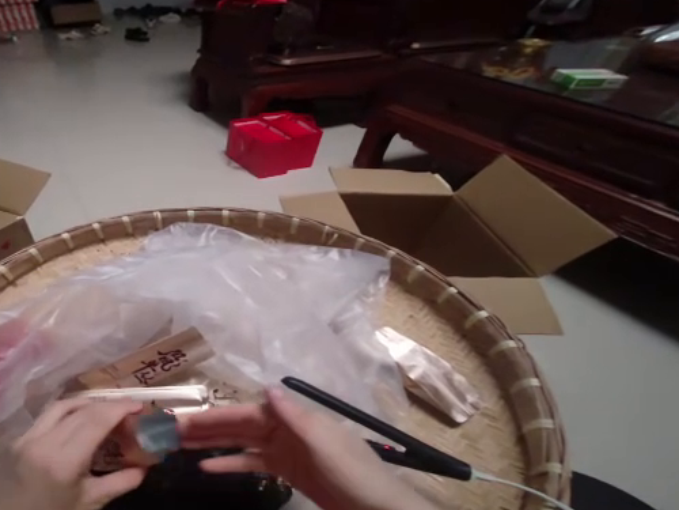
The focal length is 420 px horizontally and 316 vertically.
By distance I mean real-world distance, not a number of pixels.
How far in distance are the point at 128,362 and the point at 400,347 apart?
0.324 meters

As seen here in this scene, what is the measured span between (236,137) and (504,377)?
61.10 inches

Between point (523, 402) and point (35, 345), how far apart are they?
0.490m

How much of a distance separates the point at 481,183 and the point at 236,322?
2.953ft

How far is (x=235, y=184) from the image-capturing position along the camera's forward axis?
1647mm

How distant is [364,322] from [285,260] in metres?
0.176

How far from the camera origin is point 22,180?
818 mm

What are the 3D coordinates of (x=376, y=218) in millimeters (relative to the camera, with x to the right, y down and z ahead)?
(75, -115, 1135)

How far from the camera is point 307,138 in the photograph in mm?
1803

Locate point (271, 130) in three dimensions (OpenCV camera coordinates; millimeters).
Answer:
(-264, -649, 1730)

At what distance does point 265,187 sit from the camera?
1.639 metres

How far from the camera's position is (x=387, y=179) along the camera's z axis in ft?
4.086

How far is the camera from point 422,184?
50.15 inches

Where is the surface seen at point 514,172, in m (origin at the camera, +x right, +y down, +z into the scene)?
(0.341, -0.231, 1.145)

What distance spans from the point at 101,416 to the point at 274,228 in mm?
505

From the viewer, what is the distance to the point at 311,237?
2.344 ft

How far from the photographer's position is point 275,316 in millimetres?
487

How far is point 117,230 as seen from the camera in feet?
2.060
